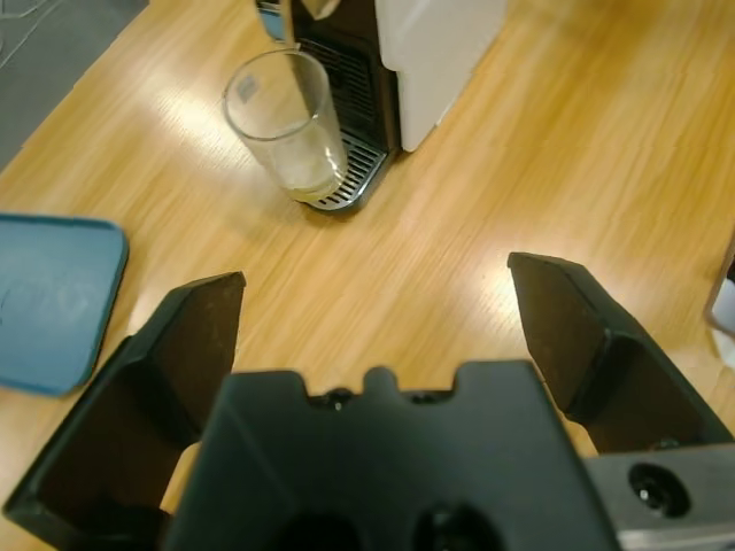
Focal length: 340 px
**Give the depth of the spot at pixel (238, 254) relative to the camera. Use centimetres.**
32.1 centimetres

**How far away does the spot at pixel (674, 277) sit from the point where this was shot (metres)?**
0.271 metres

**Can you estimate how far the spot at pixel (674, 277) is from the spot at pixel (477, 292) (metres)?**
0.156 metres

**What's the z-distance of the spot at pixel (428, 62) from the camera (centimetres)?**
24.8 centimetres

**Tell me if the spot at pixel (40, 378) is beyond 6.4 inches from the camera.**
yep

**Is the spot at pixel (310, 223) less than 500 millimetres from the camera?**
yep

